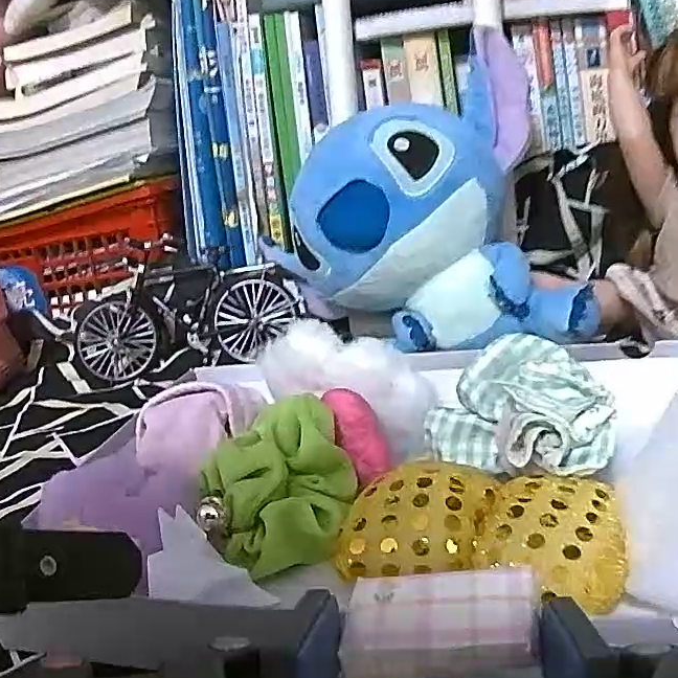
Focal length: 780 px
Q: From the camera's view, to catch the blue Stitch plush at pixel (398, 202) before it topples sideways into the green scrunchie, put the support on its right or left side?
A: left
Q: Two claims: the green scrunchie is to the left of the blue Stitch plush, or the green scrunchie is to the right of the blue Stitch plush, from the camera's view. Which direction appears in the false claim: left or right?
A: right
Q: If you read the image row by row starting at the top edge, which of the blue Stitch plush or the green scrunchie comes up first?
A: the blue Stitch plush
